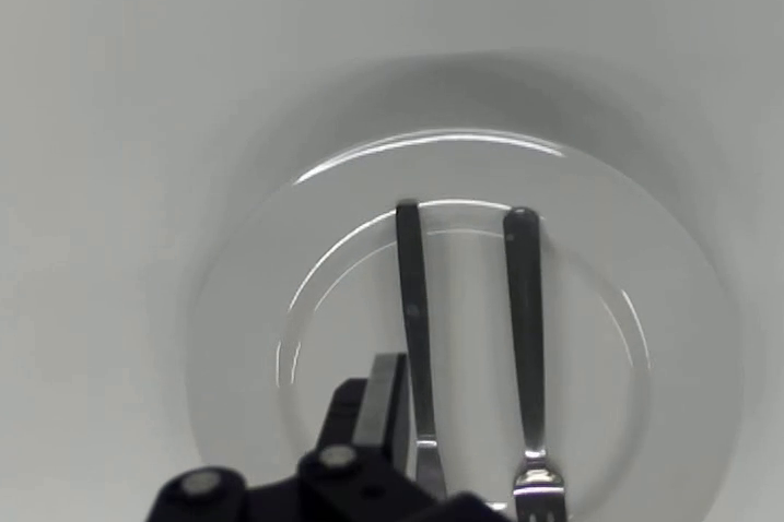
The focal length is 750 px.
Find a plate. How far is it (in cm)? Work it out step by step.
Location: (294, 318)
Edges: (210, 271), (738, 382)
Apparent size = √((738 - 210)² + (382 - 271)²) = 540 px
True size ≈ 24.6 cm
Depth = focal length × true size / apparent size = 750 × 24.6 / 540 = 34.2 cm
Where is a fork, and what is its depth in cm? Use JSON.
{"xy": [538, 487], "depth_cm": 36.8}
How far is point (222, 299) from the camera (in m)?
0.346
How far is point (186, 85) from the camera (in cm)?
33.8
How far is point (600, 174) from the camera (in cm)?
31.5
